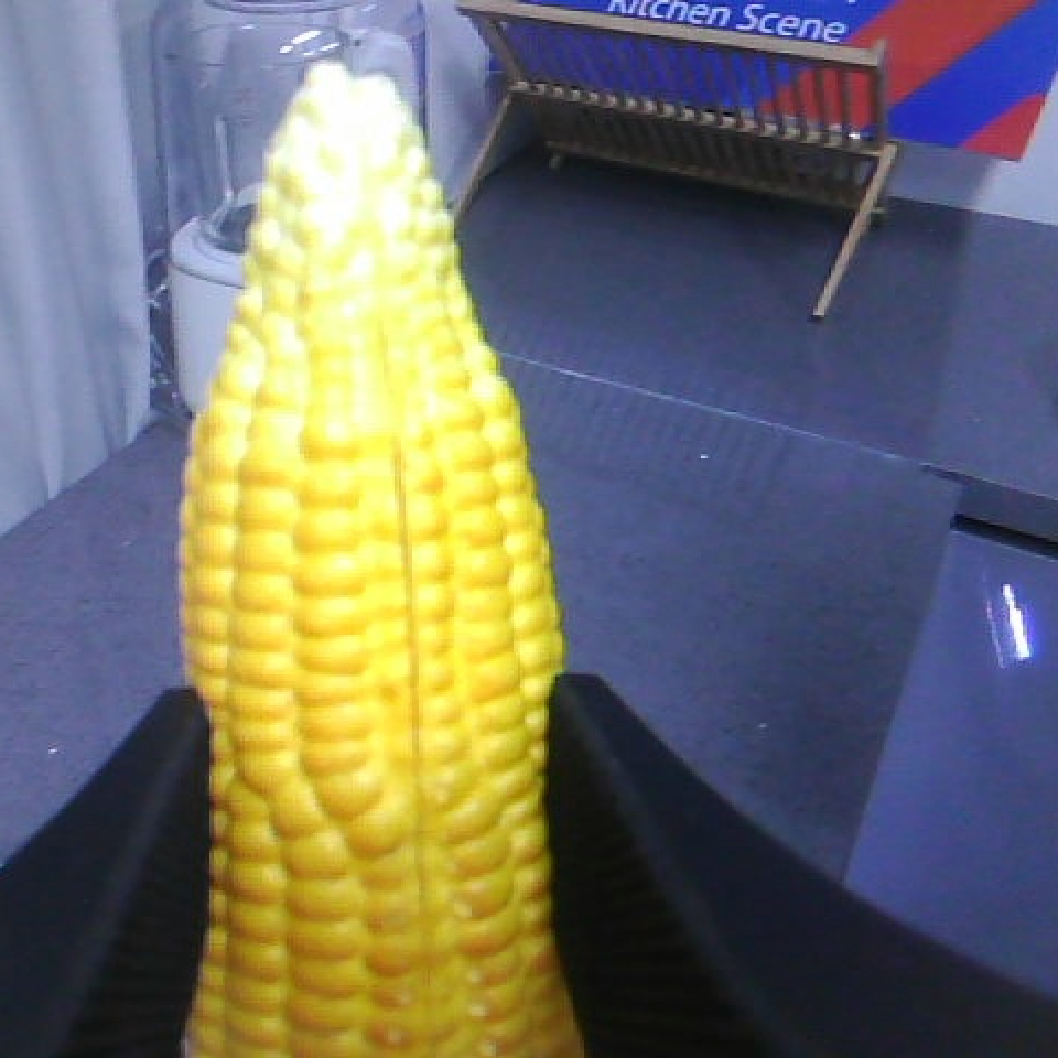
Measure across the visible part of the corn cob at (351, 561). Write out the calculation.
Real size ≈ 4.0 cm
Edge pixels: (181, 563), (551, 559)
Size in pixels = √((551 − 181)² + (563 − 559)²) = 370 px
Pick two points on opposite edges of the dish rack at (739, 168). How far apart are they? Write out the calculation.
Real size ≈ 44.2 cm
Edge pixels: (489, 137), (885, 186)
Size in pixels = √((885 − 489)² + (186 − 137)²) = 399 px
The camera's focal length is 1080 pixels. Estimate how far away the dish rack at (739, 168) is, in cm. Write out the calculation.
Depth = focal length × real size / size in pixels = 1080 × 44.2 / 399 = 119.6 cm
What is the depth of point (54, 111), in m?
0.72
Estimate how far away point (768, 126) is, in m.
1.20
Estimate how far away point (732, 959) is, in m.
0.07
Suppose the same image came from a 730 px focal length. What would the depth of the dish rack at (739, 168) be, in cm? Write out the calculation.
Depth = focal length × real size / size in pixels = 730 × 44.2 / 399 = 80.9 cm
